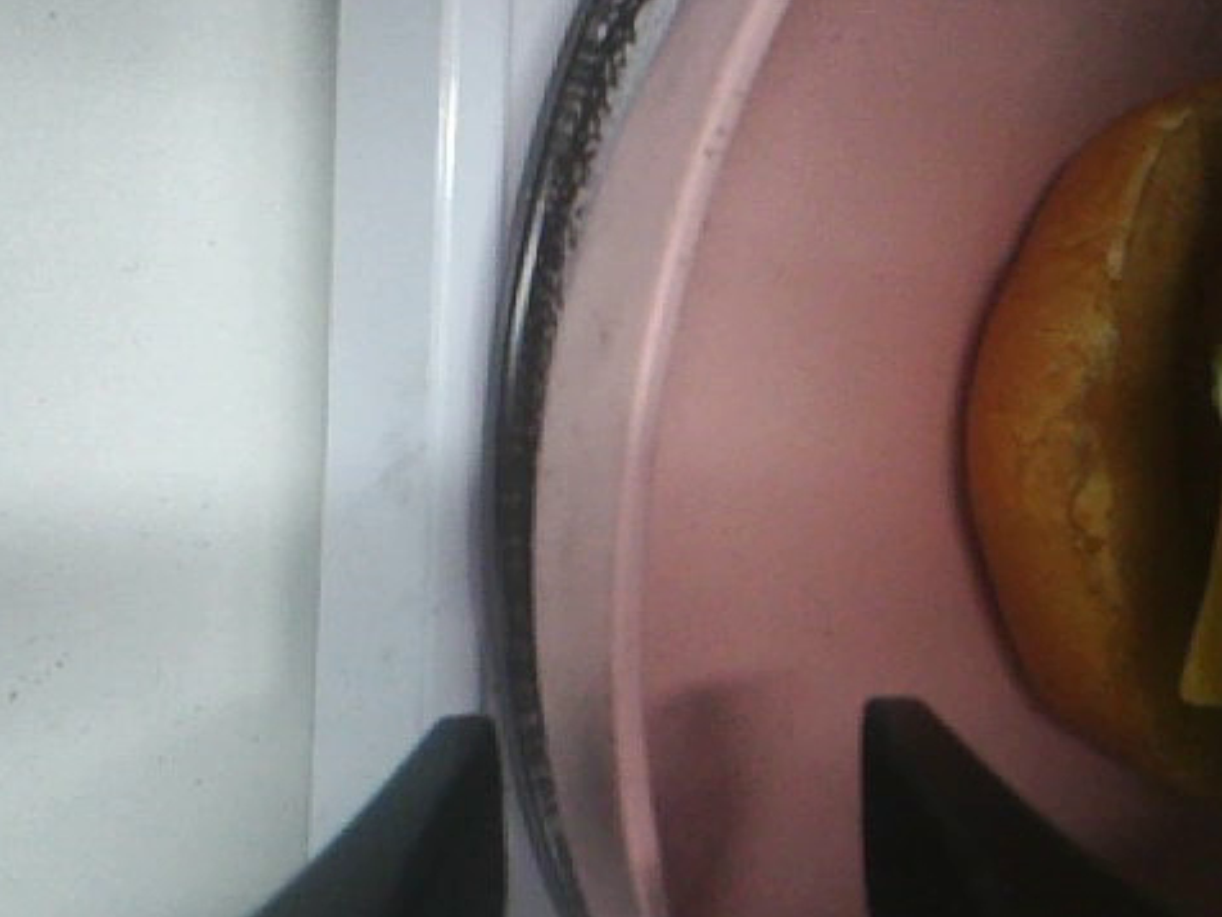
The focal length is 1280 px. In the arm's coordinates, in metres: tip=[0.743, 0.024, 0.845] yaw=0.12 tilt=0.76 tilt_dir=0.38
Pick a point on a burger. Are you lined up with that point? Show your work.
Burger: pixel (1133, 484)
Where the gripper would land if it went straight down: (300, 620)
Error right in the image ~ 0.072 m
Error up in the image ~ 0.022 m
Image right, in the arm's axes = (cos(yaw), sin(yaw)) = (cos(0.12), sin(0.12)) = (0.993, 0.120)
Image up, in the arm's axes = (-sin(yaw), cos(yaw)) = (-0.120, 0.993)
Move = error right * image right + error up * image up = 0.072 * (0.993, 0.120) + 0.022 * (-0.120, 0.993) = (0.069, 0.030) m
Goal = tip + move = (0.743, 0.024) + (0.069, 0.030) = (0.812, 0.054) m
Length of the move = sqrt(0.069**2 + 0.030**2) = 0.075 m
Lined up (within 0.02 m)? 0.075 >= 0.02, so no
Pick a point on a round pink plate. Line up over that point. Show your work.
Round pink plate: pixel (825, 278)
Where the gripper would land if it went straight down: (300, 620)
Error right in the image ~ 0.046 m
Error up in the image ~ 0.046 m
Image right, in the arm's axes = (cos(yaw), sin(yaw)) = (cos(0.12), sin(0.12)) = (0.993, 0.120)
Image up, in the arm's axes = (-sin(yaw), cos(yaw)) = (-0.120, 0.993)
Move = error right * image right + error up * image up = 0.046 * (0.993, 0.120) + 0.046 * (-0.120, 0.993) = (0.040, 0.051) m
Goal = tip + move = (0.743, 0.024) + (0.040, 0.051) = (0.783, 0.075) m
Length of the move = sqrt(0.040**2 + 0.051**2) = 0.065 m
Lined up before moving (within 0.02 m)? 0.065 >= 0.02, so no
